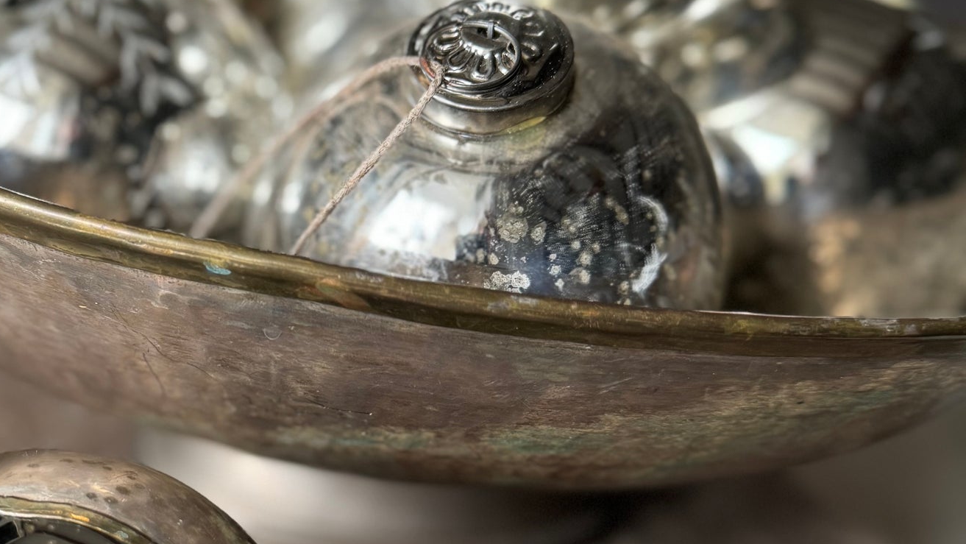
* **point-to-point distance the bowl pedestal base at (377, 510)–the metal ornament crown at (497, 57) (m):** 0.153
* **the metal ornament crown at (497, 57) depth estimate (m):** 0.397
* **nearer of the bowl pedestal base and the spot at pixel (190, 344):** spot at pixel (190, 344)
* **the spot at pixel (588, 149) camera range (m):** 0.405
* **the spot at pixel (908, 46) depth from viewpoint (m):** 0.490
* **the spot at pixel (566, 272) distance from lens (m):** 0.403
